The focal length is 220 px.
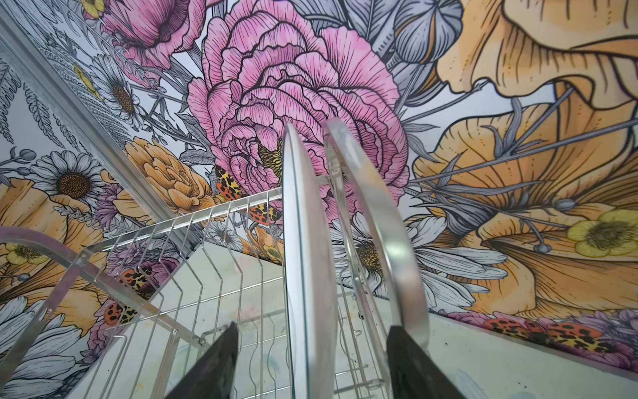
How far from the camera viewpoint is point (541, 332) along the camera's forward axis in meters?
0.364

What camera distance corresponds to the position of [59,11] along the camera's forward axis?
1.109ft

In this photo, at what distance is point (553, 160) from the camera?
0.208m

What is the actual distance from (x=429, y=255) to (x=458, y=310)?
15.1cm

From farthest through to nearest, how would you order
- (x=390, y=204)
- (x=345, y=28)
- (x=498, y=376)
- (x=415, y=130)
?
(x=498, y=376)
(x=415, y=130)
(x=345, y=28)
(x=390, y=204)

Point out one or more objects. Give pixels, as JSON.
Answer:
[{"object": "plate", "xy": [300, 258]}]

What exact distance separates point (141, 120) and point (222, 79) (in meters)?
0.249

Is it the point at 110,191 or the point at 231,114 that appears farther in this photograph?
the point at 110,191

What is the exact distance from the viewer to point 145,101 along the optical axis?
39.4cm

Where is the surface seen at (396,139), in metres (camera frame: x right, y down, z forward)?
(0.097, -0.077, 0.256)

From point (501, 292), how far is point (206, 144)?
0.538 m

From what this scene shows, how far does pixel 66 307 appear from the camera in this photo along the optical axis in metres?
0.515

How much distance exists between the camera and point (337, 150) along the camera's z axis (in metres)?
0.125

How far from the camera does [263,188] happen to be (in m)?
0.419

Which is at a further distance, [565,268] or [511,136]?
[565,268]

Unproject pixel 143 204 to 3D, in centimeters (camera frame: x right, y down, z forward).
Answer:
(-47.5, -1.9, 62.7)

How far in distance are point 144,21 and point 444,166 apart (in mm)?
413

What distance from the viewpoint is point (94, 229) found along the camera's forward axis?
1.785ft
